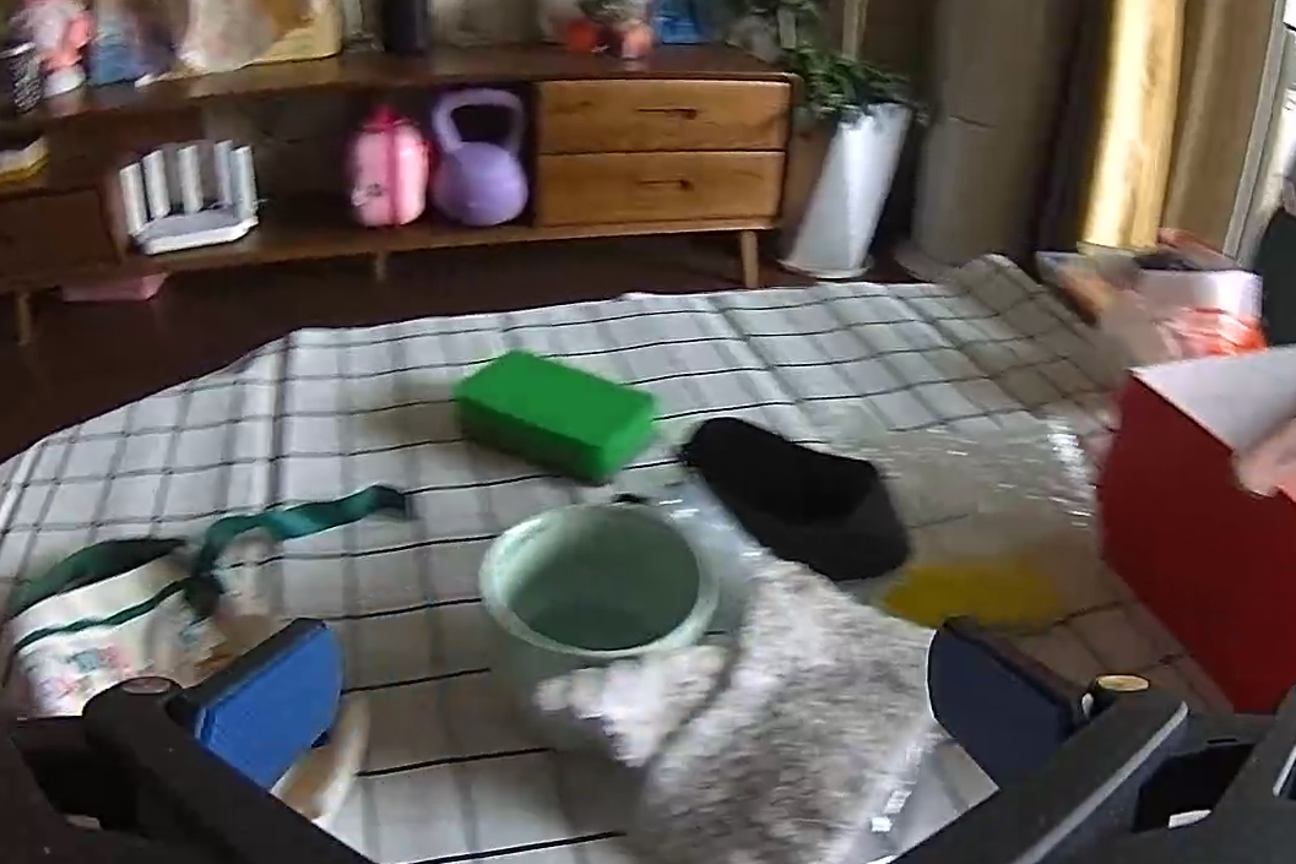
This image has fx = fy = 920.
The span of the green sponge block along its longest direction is 11.6 cm.
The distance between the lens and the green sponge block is 53.0 cm.
